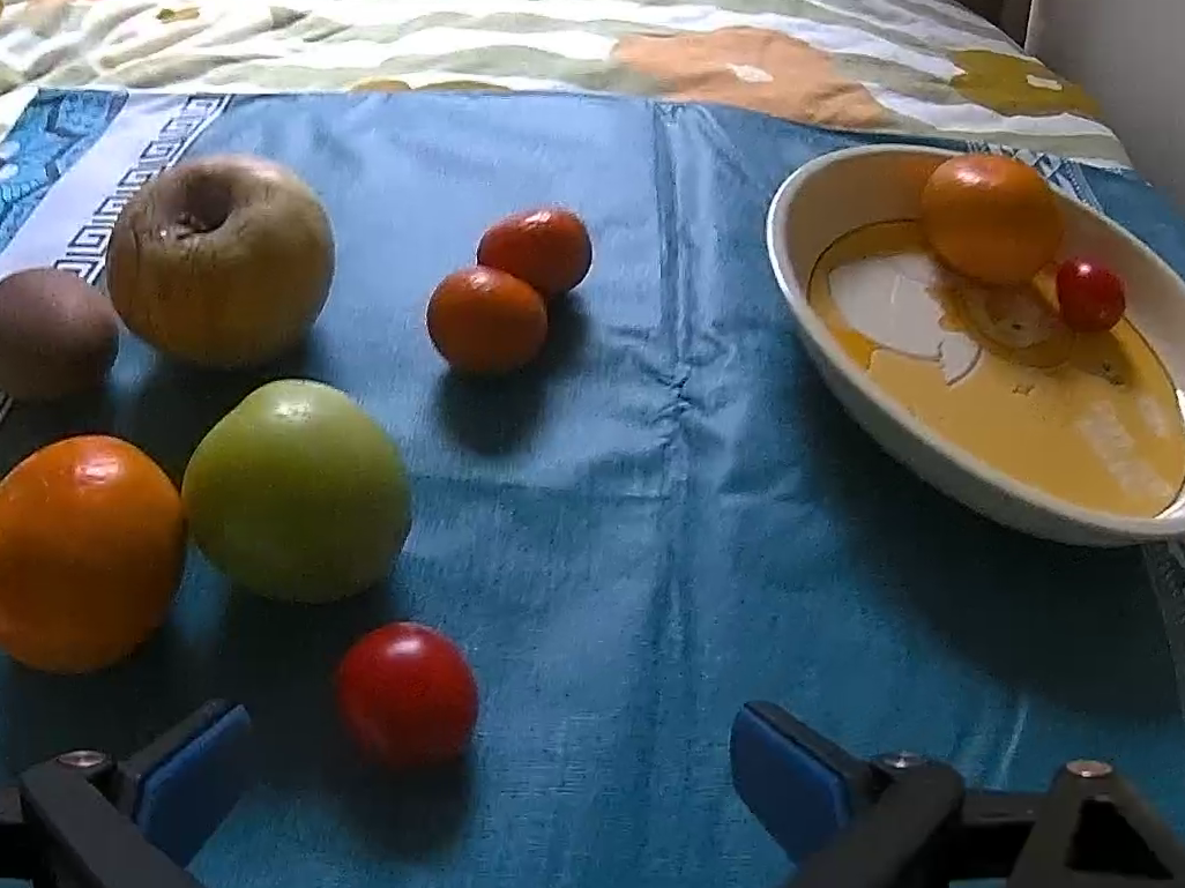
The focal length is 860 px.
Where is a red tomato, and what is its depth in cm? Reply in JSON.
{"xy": [408, 694], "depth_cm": 18.3}
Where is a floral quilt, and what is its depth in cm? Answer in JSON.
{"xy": [359, 19], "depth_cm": 93.8}
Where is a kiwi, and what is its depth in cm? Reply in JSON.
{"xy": [44, 333], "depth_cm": 25.3}
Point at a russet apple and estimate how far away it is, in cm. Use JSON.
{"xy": [221, 261], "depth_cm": 23.5}
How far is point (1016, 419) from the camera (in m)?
0.253
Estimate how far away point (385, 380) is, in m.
0.275
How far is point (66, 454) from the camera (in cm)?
19.5
